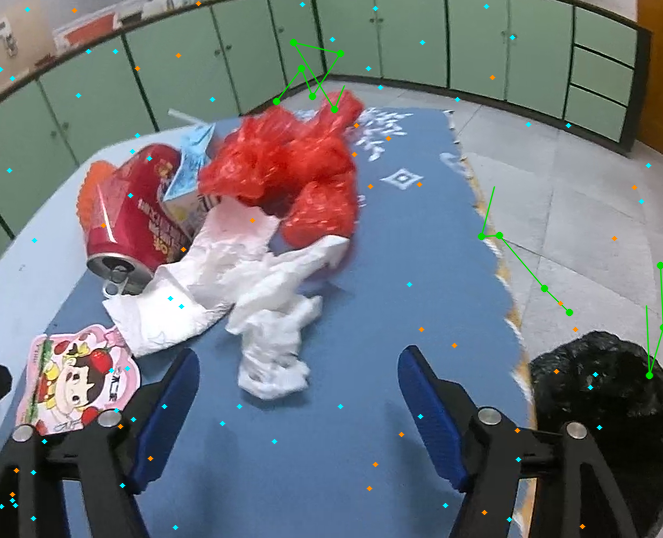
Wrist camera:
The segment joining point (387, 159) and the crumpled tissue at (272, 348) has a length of 21.1 cm.
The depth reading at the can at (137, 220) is 18.7 cm.
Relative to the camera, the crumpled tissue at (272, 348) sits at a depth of 14.8 cm.
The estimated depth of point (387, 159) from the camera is 28.7 cm.
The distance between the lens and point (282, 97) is 193.9 cm.
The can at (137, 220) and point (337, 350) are 15.0 cm apart.
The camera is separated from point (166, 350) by 17.0 cm.
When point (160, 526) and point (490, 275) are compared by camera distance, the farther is point (490, 275).
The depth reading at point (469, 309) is 17.8 cm.
